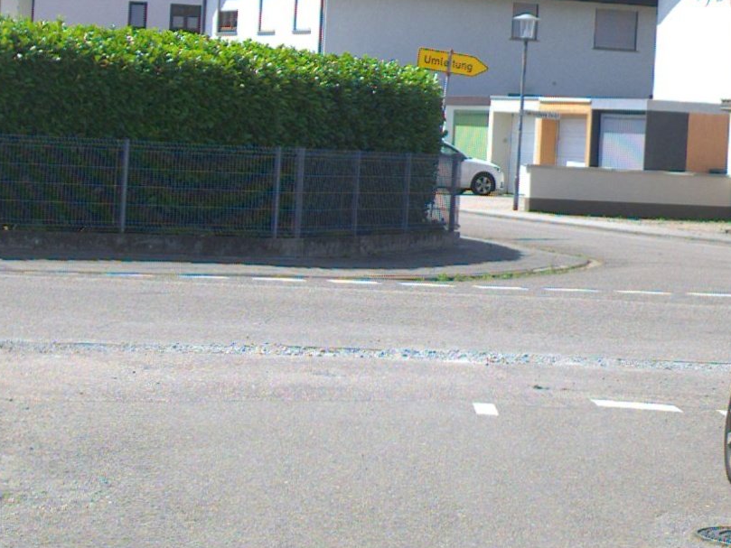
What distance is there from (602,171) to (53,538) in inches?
2225

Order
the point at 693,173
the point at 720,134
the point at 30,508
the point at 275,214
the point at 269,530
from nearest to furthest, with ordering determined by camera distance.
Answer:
the point at 269,530 < the point at 30,508 < the point at 275,214 < the point at 693,173 < the point at 720,134

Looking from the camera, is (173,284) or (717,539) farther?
(173,284)

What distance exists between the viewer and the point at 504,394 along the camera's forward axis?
18.8 m

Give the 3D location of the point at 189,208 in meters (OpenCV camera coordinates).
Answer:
(-2.01, -0.75, 35.34)

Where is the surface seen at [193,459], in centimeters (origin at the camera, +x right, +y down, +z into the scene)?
(-83, 89, 1504)

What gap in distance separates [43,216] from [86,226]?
579mm

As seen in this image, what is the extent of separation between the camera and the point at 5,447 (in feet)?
50.5

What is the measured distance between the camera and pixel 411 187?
1568 inches

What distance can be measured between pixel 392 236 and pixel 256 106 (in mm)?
3657

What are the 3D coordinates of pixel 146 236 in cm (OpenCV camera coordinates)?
(-244, -41, 3458)

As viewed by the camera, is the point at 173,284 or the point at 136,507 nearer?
the point at 136,507

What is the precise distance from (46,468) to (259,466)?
1.01 metres

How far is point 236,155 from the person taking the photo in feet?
117

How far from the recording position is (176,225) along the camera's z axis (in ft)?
116

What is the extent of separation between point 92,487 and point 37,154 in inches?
802

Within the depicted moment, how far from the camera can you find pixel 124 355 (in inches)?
783

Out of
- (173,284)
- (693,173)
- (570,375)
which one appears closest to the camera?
(570,375)

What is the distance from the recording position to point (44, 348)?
66.5ft

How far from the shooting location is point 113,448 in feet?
50.8

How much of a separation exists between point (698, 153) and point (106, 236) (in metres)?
40.5

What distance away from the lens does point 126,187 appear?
34.8m

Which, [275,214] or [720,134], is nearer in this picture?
[275,214]
